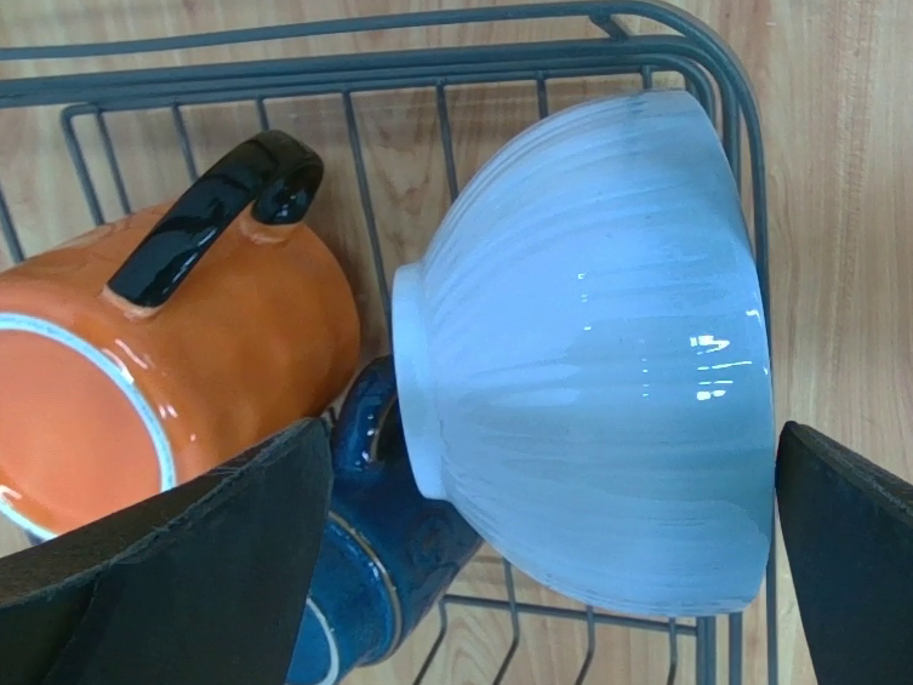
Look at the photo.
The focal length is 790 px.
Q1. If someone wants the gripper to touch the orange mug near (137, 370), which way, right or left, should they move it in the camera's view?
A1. left

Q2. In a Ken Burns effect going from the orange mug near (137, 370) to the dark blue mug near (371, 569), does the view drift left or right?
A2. right

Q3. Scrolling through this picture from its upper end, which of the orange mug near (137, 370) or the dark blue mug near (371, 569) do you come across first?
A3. the orange mug

